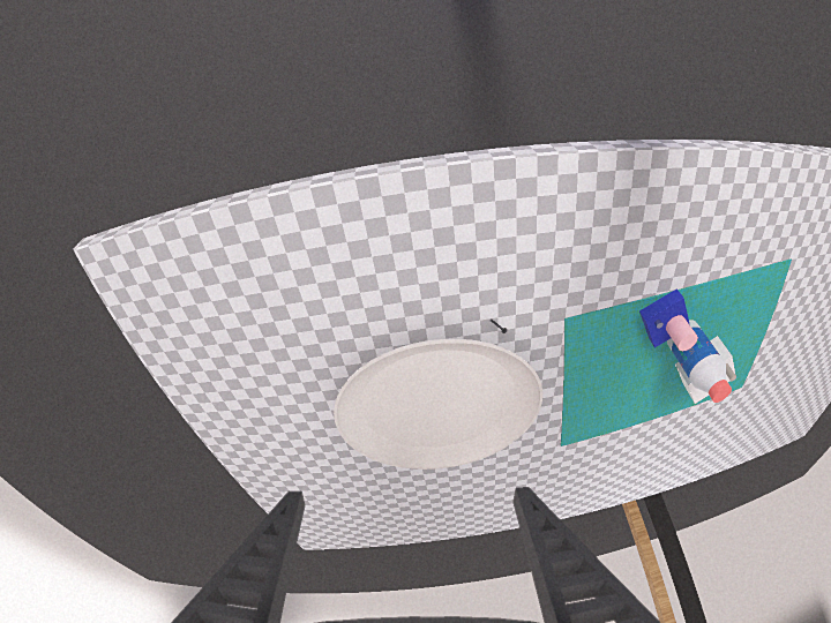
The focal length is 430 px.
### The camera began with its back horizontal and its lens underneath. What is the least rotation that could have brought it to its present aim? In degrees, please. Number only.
40

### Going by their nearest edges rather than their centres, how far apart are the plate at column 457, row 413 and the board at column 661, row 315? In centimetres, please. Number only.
15.4

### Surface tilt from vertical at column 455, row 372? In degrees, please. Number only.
90

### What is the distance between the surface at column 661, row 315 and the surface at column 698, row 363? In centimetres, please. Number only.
8.4

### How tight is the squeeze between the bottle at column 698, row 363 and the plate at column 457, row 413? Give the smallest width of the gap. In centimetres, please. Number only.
19.8

